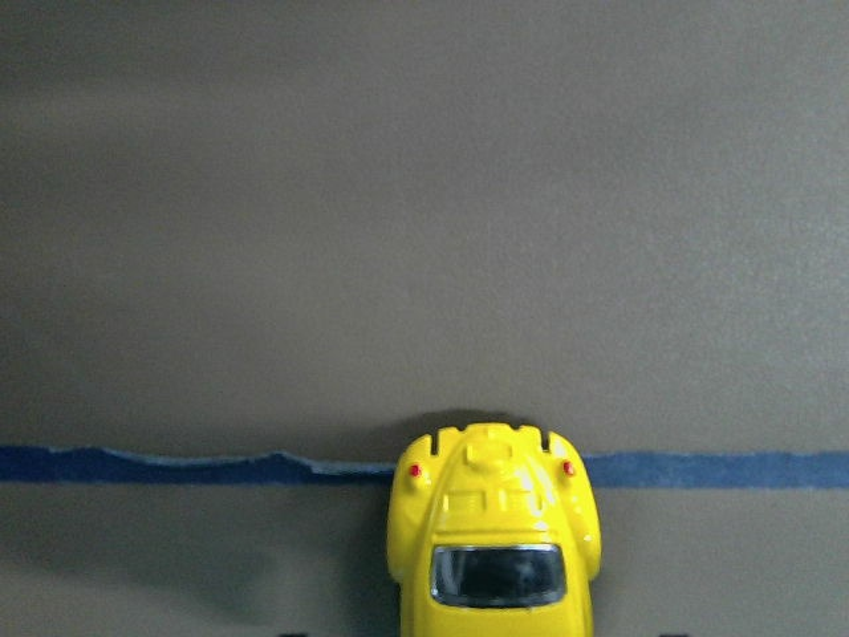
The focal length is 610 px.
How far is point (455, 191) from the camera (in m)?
0.137
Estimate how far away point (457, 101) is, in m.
0.132
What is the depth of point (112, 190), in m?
0.140
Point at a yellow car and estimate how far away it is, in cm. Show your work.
Pixel: (494, 536)
Edge pixels: (388, 530), (598, 530)
Size in pixels = 598 - 388 = 210 px
Physical size ≈ 4.5 cm
Distance from the camera = focal length * physical size / size in pixels = 610 * 4.5 / 210 = 13.1 cm
